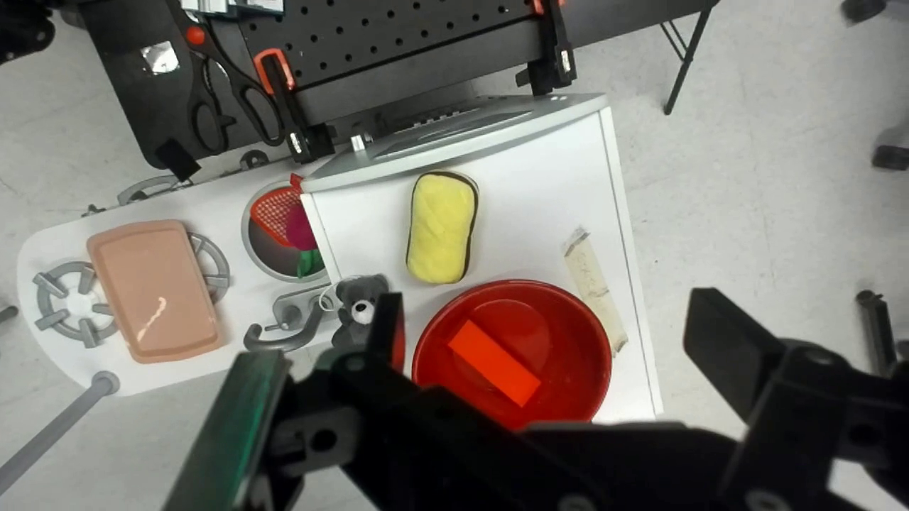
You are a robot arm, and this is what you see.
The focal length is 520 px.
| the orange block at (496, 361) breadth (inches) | 1.2 |
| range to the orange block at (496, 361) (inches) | 17.5 |
